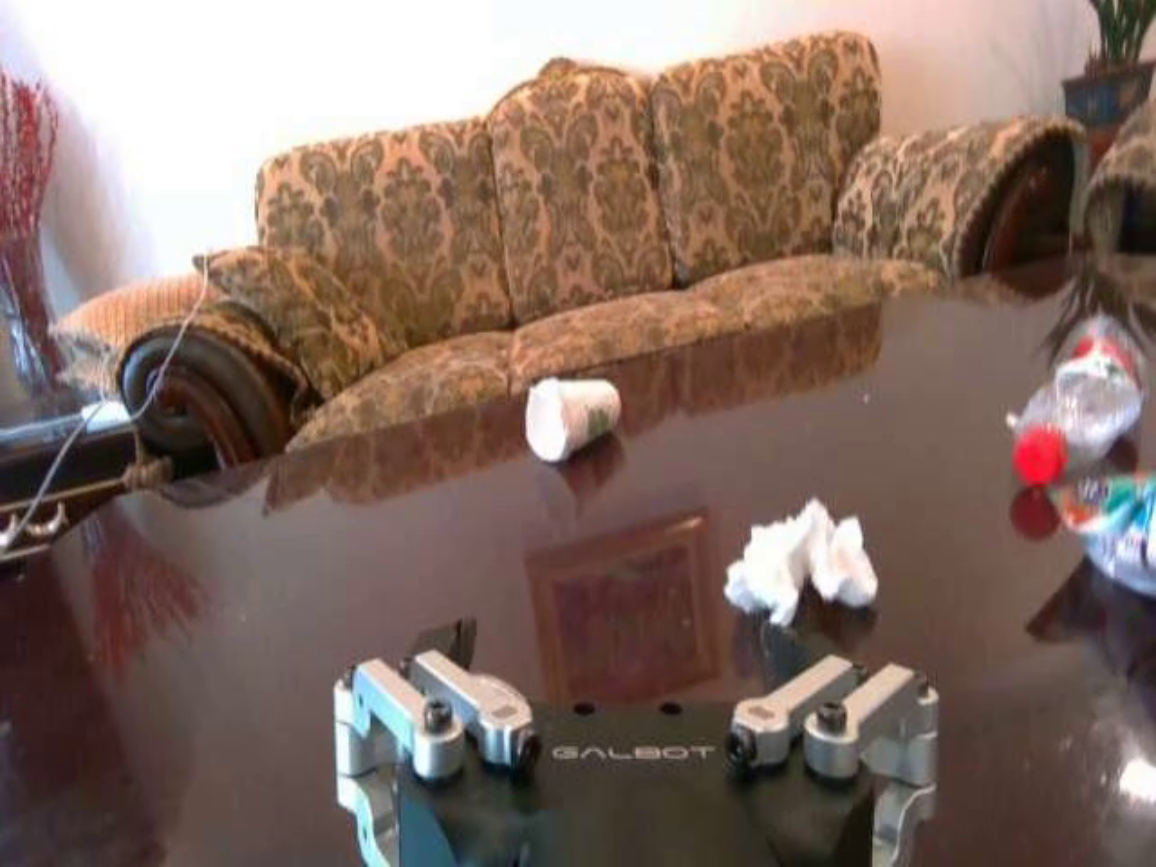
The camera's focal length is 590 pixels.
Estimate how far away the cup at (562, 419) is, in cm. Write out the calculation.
Physical size ≈ 10.9 cm
Edge pixels: (526, 419), (618, 419)
Apparent size = 618 − 526 = 92 px
Distance = focal length × physical size ÷ apparent size = 590 × 10.9 ÷ 92 = 69.9 cm
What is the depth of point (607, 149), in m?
1.818
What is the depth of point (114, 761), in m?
0.370
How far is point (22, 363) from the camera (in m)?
1.837
